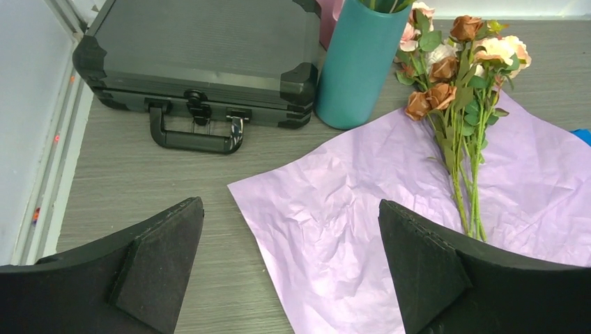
Which is closer to the gripper's fingertips, the black hard-shell carrying case near [208, 60] or the tall teal-blue cylindrical vase near [368, 29]?

the tall teal-blue cylindrical vase

From the crinkled lilac wrapping paper near [309, 203] to the black hard-shell carrying case near [208, 60]: what is the 3D move in camera-relative left/right, up/down and forward/back?

left: 139 millimetres, up: 198 millimetres, back: 22 millimetres

